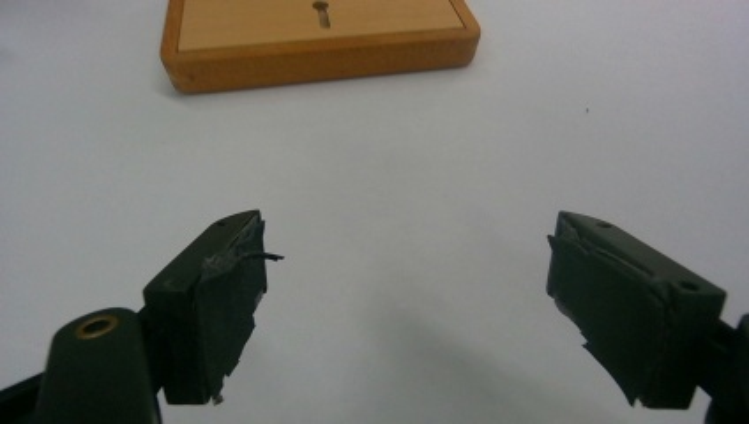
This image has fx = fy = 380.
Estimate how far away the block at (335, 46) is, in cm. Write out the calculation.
True size ≈ 17.0 cm
Endpoints: (161, 46), (476, 46)
Size in the image = 476 - 161 = 315 px
Depth = focal length · true size / size in the image = 380 · 17.0 / 315 = 20.5 cm
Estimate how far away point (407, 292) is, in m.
0.153
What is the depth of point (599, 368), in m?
0.139
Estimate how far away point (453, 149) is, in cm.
19.5
